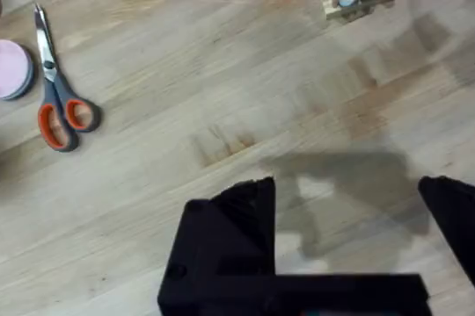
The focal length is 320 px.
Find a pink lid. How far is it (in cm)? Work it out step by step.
Pixel: (9, 68)
Opposite edges: (15, 42), (15, 98)
Span in pixels = 98 - 42 = 56 px
True span ≈ 7.5 cm
Depth = focal length × true span / span in pixels = 320 × 7.5 / 56 = 42.9 cm
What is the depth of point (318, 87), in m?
0.40
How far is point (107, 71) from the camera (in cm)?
42.9
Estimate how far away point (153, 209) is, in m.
0.41
